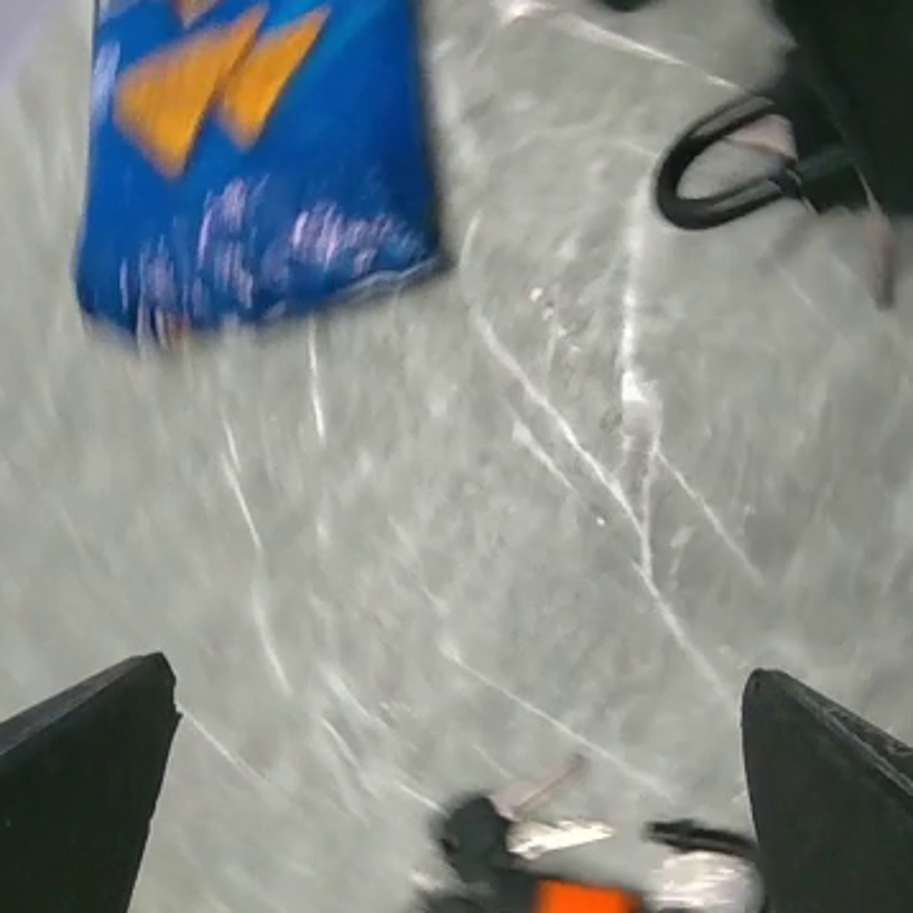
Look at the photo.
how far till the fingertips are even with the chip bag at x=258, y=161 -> For the fingertips to be even with the chip bag at x=258, y=161, the arm must advance 30.0 centimeters.
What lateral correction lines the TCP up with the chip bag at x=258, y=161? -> The TCP must translate sideways to align with the chip bag at x=258, y=161, by 9.4 centimeters left.
